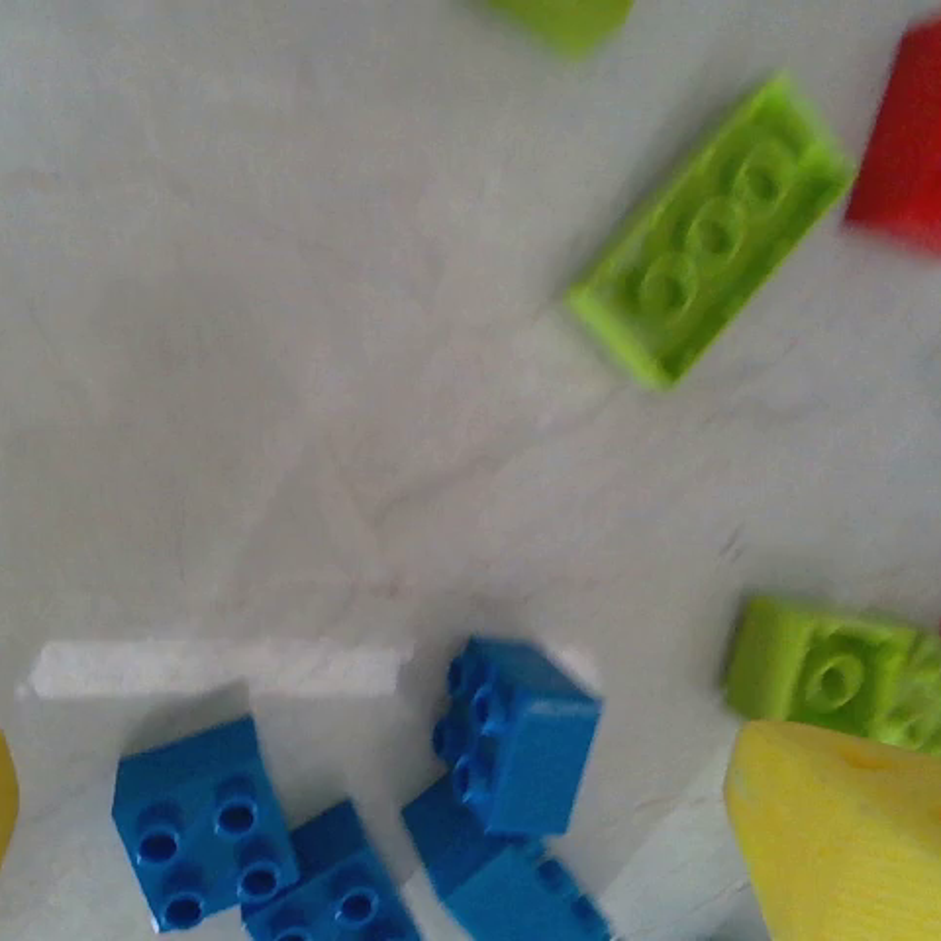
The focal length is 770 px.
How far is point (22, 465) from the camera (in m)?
0.15
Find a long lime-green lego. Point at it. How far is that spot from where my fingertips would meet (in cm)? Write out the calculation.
Where the fingertips would meet: at (369, 764), depth ≈ 9.3 cm
Long lime-green lego: at (708, 226), depth ≈ 16.8 cm
Ahead = object depth − fingertip depth = 16.8 − 9.3 = 7.5 cm
Right of the fingertips ≈ 7.5 cm
Down from the fingertips ≈ -8.9 cm
Total distance = √(ahead² + right² + down²) = √(7.5² + 7.5² + (-8.9)²) = 13.8 cm
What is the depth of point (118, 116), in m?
0.15
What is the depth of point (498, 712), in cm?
15.8
